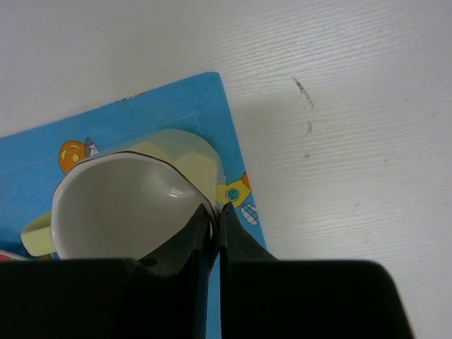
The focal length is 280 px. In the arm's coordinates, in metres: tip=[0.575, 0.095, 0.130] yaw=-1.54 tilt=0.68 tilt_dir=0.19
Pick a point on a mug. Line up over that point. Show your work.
Mug: pixel (126, 198)
Spot straight below the gripper: (235, 172)
Offset right in the image ≈ -0.064 m
Offset up in the image ≈ -0.004 m
Image right, in the arm's axes = (cos(yaw), sin(yaw)) = (cos(-1.54), sin(-1.54)) = (0.031, -1.000)
Image up, in the arm's axes = (-sin(yaw), cos(yaw)) = (1.000, 0.031)
Move = offset right × image right + offset up × image up = -0.064 × (0.031, -1.000) + (-0.004) × (1.000, 0.031) = (-0.006, 0.064) m
New position = tip + move = (0.575, 0.095) + (-0.006, 0.064) = (0.569, 0.159) m
Distance to move = √((-0.006)² + 0.064²) = 0.064 m
Lined up before moving (within 0.02 m)? 0.064 ≥ 0.02, so no
